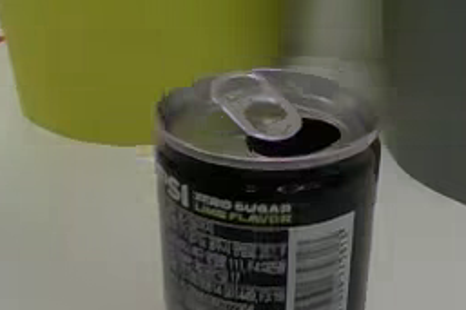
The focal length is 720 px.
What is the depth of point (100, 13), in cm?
34.6
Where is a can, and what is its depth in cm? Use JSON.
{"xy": [265, 207], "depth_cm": 14.5}
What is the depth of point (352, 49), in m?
0.500
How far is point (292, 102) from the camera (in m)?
0.170
